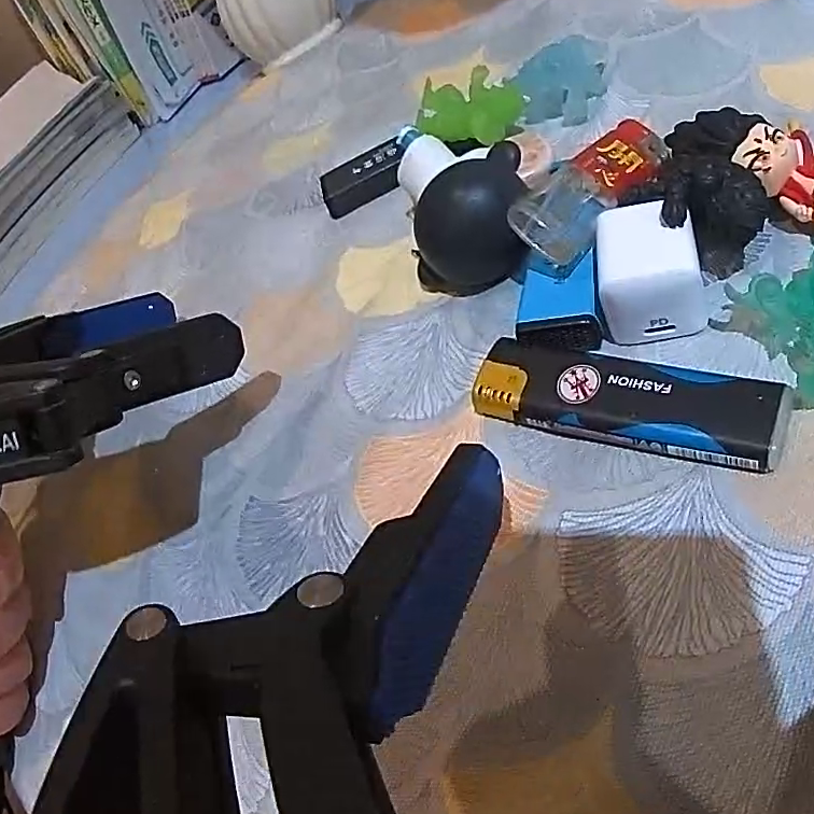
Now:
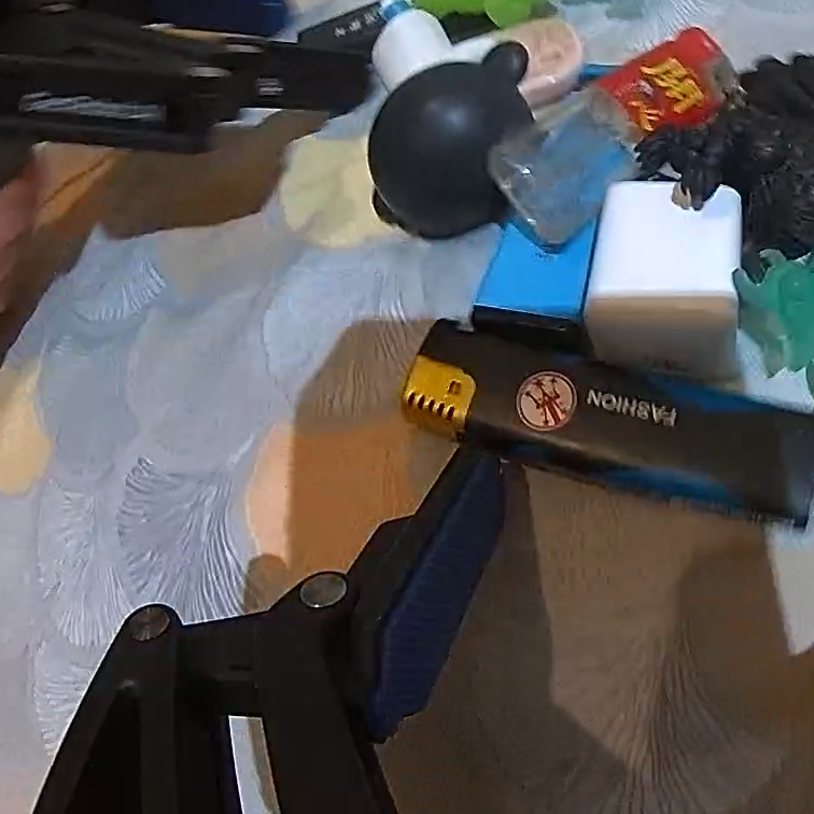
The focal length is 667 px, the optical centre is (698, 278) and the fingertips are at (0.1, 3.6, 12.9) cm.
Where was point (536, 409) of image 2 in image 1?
[571, 390]
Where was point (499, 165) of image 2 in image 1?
[515, 218]
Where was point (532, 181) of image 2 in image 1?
[542, 224]
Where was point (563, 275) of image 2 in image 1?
[576, 289]
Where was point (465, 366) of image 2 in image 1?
[518, 364]
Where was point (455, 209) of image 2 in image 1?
[485, 266]
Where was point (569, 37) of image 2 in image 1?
[539, 142]
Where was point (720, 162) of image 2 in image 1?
[682, 195]
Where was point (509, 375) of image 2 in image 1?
[549, 368]
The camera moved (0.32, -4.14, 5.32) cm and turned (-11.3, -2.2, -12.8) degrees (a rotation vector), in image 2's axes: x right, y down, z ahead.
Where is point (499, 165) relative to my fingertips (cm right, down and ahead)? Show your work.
In image 1: (515, 218)
Lens distortion: small
Corrected for the turn = (515, 218) rotated by (11.3, 2.2, 12.8) degrees = (568, 45)
Disparity in y = 45 − 165 = -120 px
Pixels from centre = 45 − 278 = -233 px
Depth = (focal length × move down − pixels from centre × move ahead) / disparity = (667 × (-4.14) − (-233) × 5.32) / (-120) = (-2761.38 − (-1239.56)) / (-120) = -1521.82 / (-120) = 12.7 cm
Right of the camera ≈ -4.0 cm
Down from the camera ≈ -2.2 cm
From the fingertips = (right, down, depth) − fingertips = (-4.0, -2.2, 12.7) − (0.1, 3.6, 12.9) = (-4.1, -5.8, -0.2) cm
Between the fingers? no
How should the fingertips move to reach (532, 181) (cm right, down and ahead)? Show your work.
In image 1: (542, 224)
Lens distortion: small
Corrected for the turn = (542, 224) rotated by (11.3, 2.2, 12.8) degrees = (594, 58)
Disparity in y = 58 − 181 = -123 px
Pixels from centre = 58 − 278 = -220 px
Depth = (focal length × move down − pixels from centre × move ahead) / disparity = (667 × (-4.14) − (-220) × 5.32) / (-123) = (-2761.38 − (-1170.4)) / (-123) = -1590.98 / (-123) = 12.9 cm
Right of the camera = (x − centre x) × depth / focal length = (532 − 698) × 12.9 / 667 = -3.2 cm
Down from the camera = (y − centre y) × depth / focal length = (181 − 278) × 12.9 / 667 = -1.9 cm
From the fingertips = (right, down, depth) − fingertips = (-3.2, -1.9, 12.9) − (0.1, 3.6, 12.9) = (-3.3, -5.5, 0.0) cm
Between the fingers? no
